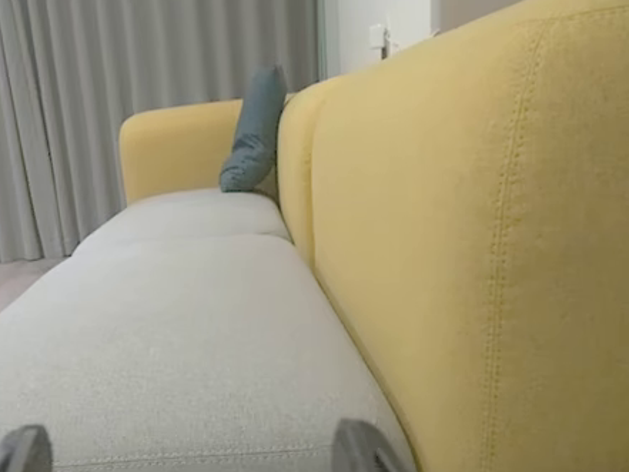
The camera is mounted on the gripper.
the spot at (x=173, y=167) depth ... 285.0 cm.
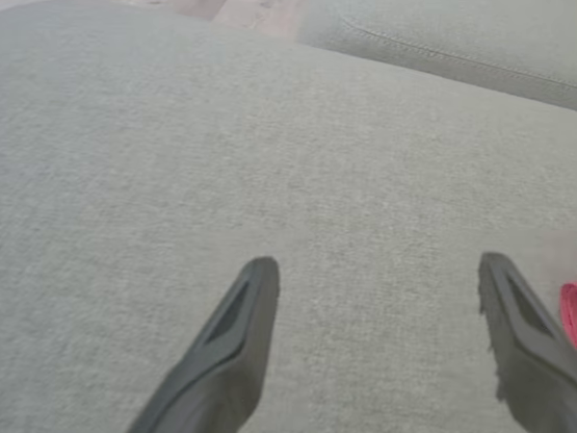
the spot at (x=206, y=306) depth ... 19.6 cm.
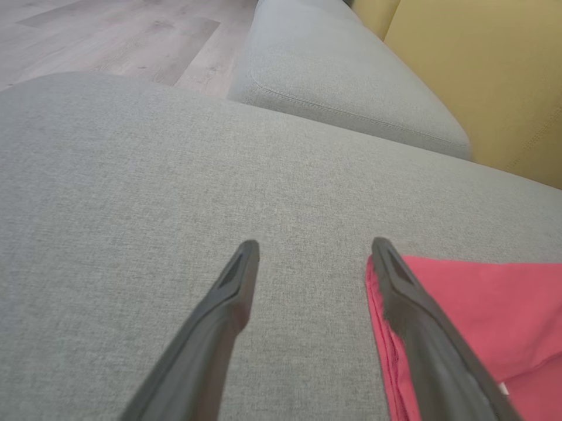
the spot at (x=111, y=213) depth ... 20.5 cm.
